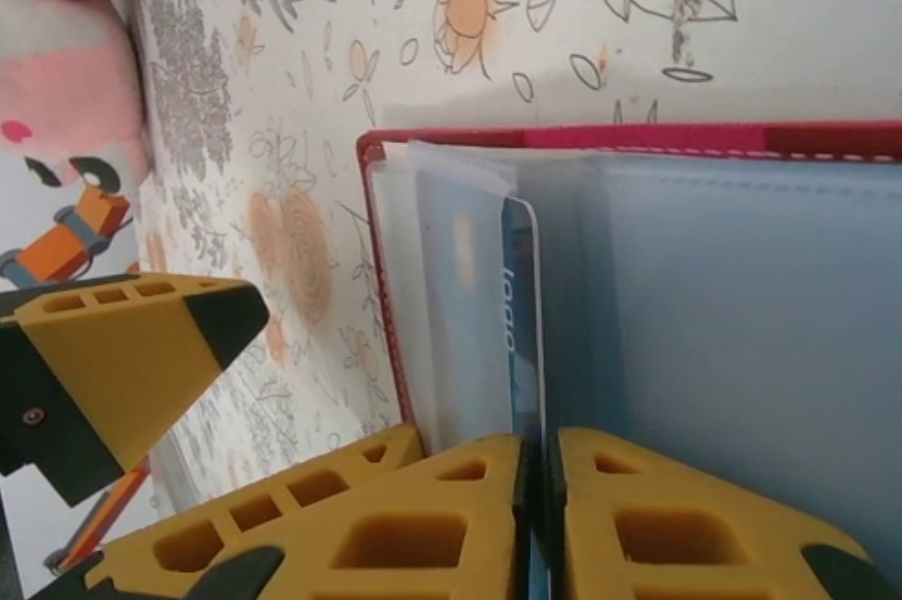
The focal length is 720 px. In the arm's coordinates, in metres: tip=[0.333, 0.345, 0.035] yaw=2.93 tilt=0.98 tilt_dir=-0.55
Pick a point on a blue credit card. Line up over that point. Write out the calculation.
Blue credit card: at (520, 317)
Going straight down, the gripper lands at: (635, 431)
Offset right in the picture ~ -0.009 m
Offset up in the picture ~ 0.018 m
Picture right, in the arm's axes = (cos(yaw), sin(yaw)) = (cos(2.93), sin(2.93)) = (-0.978, 0.210)
Picture up, in the arm's axes = (-sin(yaw), cos(yaw)) = (-0.210, -0.978)
Move = offset right * picture right + offset up * picture up = -0.009 * (-0.978, 0.210) + 0.018 * (-0.210, -0.978) = (0.005, -0.019) m
Target = tip + move = (0.333, 0.345) + (0.005, -0.019) = (0.338, 0.326) m
Distance to move = sqrt(0.005**2 + (-0.019)**2) = 0.01965 m
Lined up to begin with (within 0.02 m)? 0.01965 < 0.02, so yes
